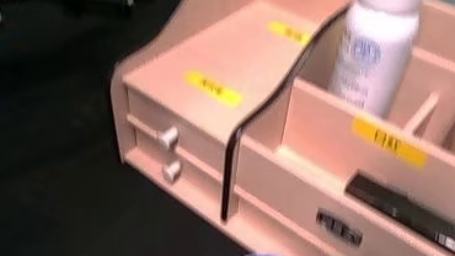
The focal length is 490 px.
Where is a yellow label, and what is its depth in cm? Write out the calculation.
Position in the image: (363, 129)
Edge pixels: (353, 122), (425, 162)
Apparent size = sqrt((425 - 353)**2 + (162 - 122)**2) = 82 px
Real size ~ 4.9 cm
Depth = focal length * real size / apparent size = 490 * 4.9 / 82 = 29.3 cm
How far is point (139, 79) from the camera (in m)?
0.355
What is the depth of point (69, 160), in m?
0.406
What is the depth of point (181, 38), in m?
0.387
